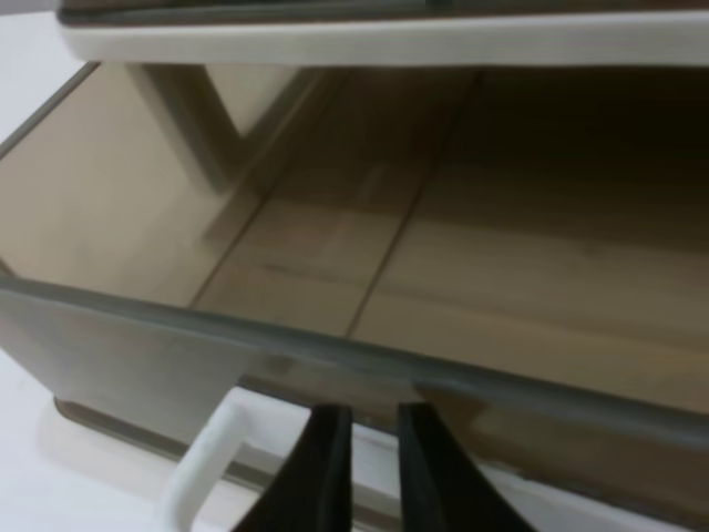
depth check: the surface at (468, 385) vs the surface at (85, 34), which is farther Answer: the surface at (85, 34)
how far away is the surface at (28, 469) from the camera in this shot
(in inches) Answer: 8.9 inches
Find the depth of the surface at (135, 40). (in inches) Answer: 8.1 inches
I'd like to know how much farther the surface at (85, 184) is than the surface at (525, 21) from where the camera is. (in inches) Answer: 3.1 inches
